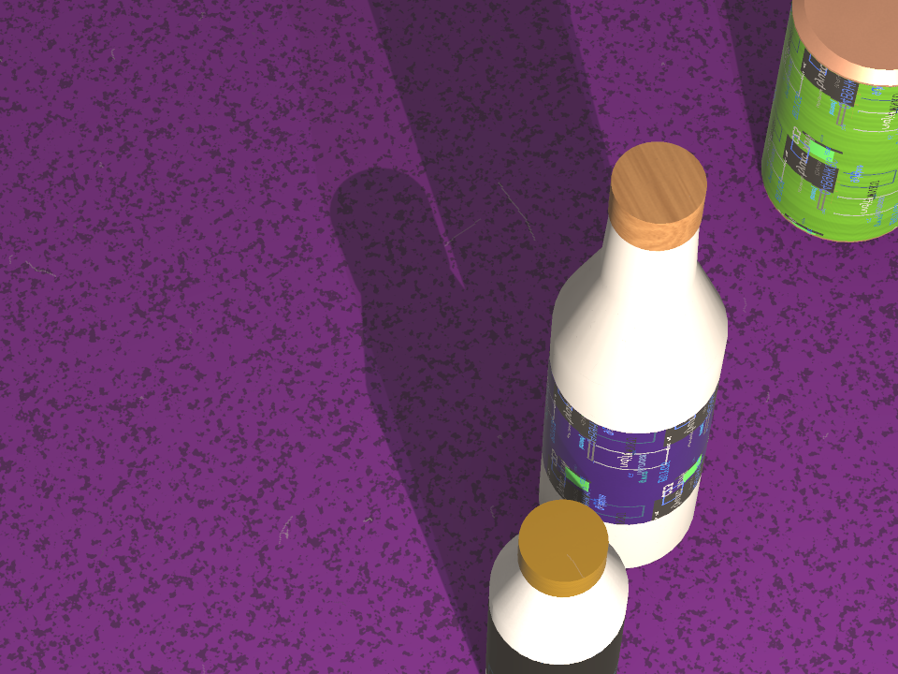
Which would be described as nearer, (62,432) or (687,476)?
(687,476)

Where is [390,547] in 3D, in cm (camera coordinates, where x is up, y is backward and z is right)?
(-8.0, -109.6, -2.2)

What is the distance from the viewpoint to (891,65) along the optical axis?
41.50 inches

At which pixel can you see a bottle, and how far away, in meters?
(637, 360), 0.958 meters

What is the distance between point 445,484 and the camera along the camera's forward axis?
43.63 inches

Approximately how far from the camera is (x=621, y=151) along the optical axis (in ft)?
3.87

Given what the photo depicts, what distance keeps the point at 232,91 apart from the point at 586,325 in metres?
0.28

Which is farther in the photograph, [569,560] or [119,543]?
[119,543]

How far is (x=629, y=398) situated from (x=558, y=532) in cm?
5.1

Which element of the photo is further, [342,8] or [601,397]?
[342,8]

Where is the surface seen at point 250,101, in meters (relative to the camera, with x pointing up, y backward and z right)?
(0.097, -1.190, -0.082)

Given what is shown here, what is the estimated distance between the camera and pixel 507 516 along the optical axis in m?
1.10

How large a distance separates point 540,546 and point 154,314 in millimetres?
247

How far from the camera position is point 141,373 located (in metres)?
1.13

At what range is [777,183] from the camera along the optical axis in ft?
3.77

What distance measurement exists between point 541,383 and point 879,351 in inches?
5.28

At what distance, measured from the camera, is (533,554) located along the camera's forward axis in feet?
3.14

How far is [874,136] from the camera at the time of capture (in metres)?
1.08
